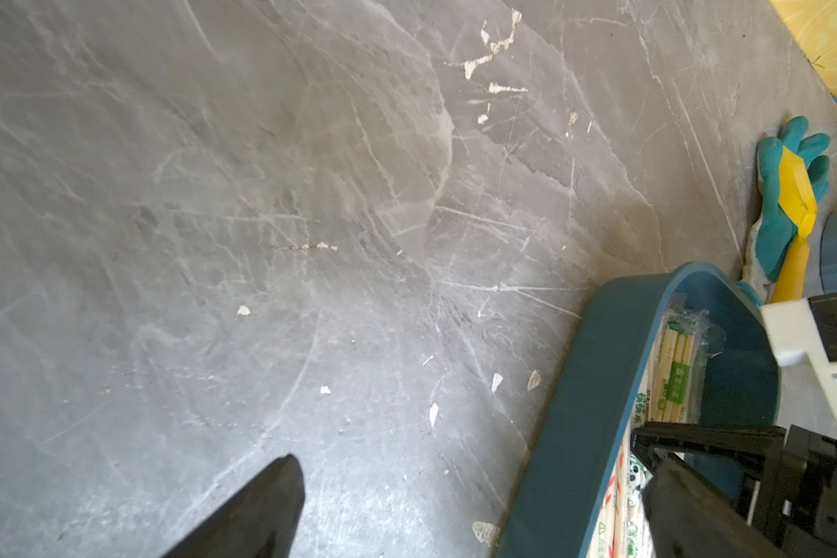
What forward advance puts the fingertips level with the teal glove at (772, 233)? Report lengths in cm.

~28.4 centimetres.

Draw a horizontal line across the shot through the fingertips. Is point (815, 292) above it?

Yes.

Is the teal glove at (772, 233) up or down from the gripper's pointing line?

Down.

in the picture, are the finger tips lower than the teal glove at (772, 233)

Yes.

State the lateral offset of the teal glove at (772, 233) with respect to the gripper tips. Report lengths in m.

0.312 metres to the right.

